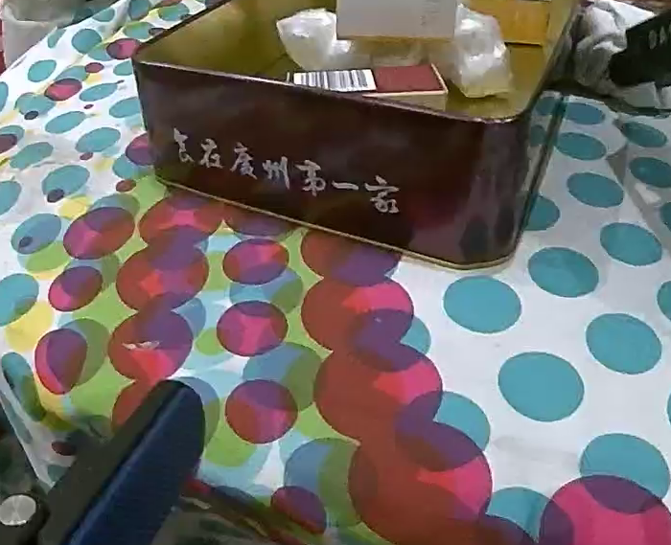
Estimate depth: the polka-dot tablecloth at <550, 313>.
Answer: 17.7 centimeters.
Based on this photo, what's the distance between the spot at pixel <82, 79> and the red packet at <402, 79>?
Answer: 22.0 centimeters.
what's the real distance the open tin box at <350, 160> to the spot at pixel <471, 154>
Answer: 4.1 centimeters.
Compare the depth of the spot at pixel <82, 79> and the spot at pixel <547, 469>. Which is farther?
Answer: The spot at pixel <82, 79>.
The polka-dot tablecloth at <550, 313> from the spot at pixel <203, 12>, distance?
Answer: 19.2 centimeters.
